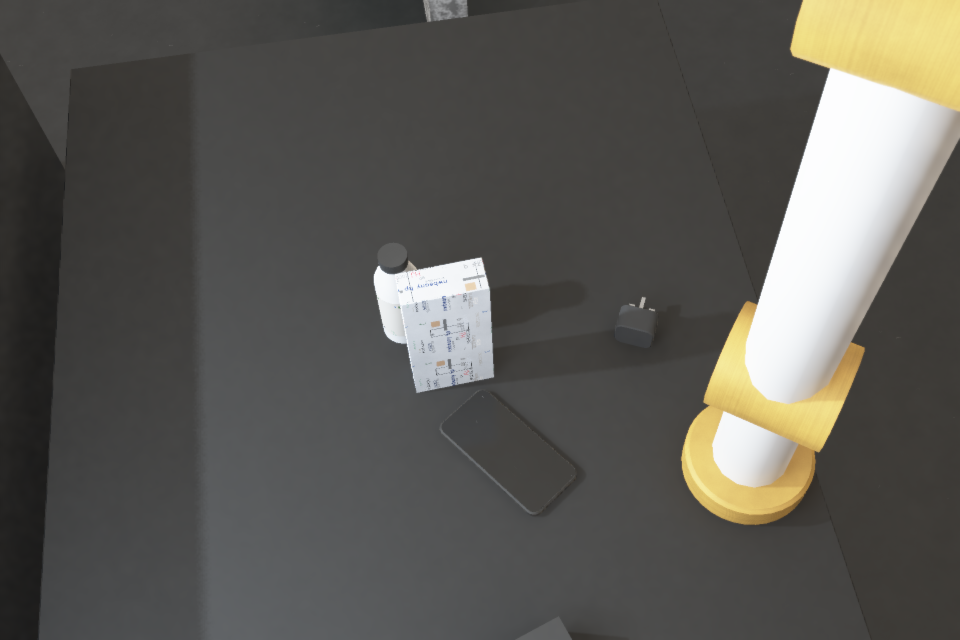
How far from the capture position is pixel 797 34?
1.651 ft

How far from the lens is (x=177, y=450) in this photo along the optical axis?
1.153 m

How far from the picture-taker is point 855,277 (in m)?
0.695

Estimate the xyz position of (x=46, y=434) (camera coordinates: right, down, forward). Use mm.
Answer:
(-543, 143, 1385)

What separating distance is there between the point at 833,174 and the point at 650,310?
57.8cm

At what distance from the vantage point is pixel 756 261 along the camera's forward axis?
218.4 cm

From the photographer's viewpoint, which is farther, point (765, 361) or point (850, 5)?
point (765, 361)

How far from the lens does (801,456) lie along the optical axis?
3.572ft

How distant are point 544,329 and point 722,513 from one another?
0.278 metres

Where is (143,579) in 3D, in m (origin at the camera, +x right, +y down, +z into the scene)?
(-0.329, 0.254, 1.082)

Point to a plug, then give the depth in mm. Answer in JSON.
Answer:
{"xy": [636, 325], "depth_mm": 1173}

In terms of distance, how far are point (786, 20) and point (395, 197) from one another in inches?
60.80

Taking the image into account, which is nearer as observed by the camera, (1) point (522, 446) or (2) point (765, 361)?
(2) point (765, 361)

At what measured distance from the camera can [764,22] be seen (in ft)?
8.273

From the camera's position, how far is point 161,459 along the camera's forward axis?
1148 mm

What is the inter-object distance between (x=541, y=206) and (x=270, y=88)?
15.48 inches

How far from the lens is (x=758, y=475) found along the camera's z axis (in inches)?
41.30

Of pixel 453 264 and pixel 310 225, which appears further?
pixel 310 225
